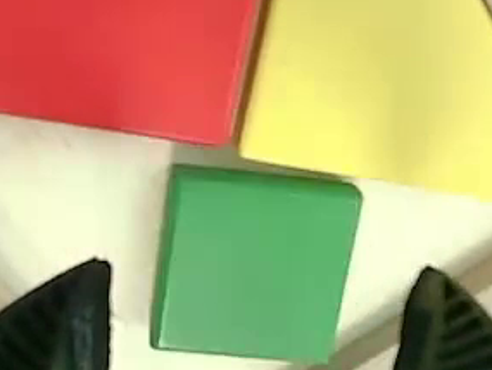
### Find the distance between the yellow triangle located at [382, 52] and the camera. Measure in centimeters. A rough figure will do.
roughly 13 cm

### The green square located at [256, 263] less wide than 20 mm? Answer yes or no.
no

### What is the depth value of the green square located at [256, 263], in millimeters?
roughly 141 mm

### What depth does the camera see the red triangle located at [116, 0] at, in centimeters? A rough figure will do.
roughly 13 cm

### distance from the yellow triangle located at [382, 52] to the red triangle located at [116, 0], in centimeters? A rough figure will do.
roughly 5 cm

